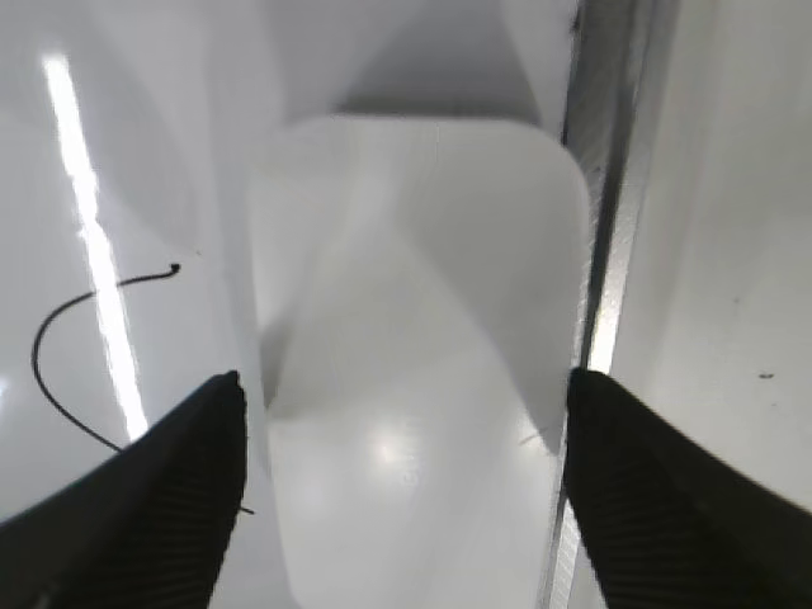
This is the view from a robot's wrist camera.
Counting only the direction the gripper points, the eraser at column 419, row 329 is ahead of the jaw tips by 9 millimeters.
